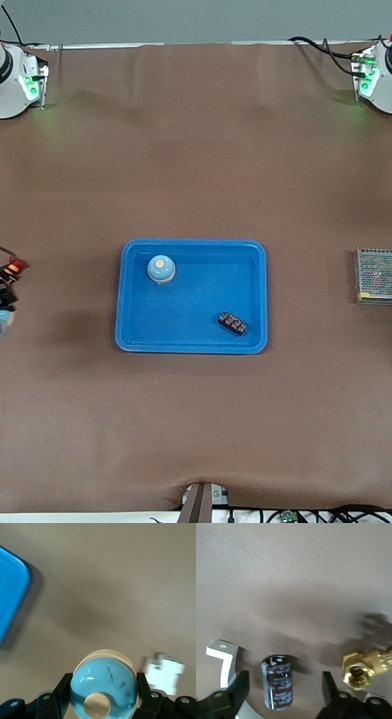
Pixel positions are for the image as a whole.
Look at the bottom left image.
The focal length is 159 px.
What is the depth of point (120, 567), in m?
0.329
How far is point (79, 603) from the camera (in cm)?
34.8
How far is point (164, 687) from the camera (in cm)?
33.3
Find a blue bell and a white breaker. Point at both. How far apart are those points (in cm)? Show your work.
Blue bell: at (104, 684), depth ≈ 12.1 cm
White breaker: at (163, 672), depth ≈ 32.7 cm
Difference across the image ≈ 12.3 cm
Depth difference = 32.7 - 12.1 = 20.6 cm
Straight-line distance = √(difference across the image² + depth difference²) = √(12.3² + 20.6²) = 24.0 cm
